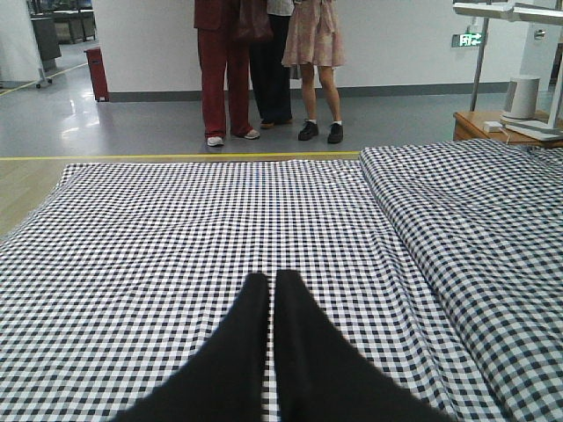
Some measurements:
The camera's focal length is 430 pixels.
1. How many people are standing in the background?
Three people are standing in the background.
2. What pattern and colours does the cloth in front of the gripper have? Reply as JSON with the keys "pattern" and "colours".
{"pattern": "small checks", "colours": ["black", "white"]}
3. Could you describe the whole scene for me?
A wide, flat surface covered in checked cloth fills most of the view, with nothing set out in the middle and a dark gripper reaching in from the bottom. Behind it, people are standing on a grey floor near a white wall, seen only from about the waist down. A green sign and some white equipment are off to the right.
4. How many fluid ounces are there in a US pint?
There are 16 US fluid ounces in a US pint.
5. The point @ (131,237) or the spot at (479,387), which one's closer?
spot at (479,387)
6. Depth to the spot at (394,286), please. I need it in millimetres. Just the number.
851
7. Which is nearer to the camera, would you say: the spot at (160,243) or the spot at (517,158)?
spot at (160,243)
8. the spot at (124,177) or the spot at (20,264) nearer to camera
spot at (20,264)
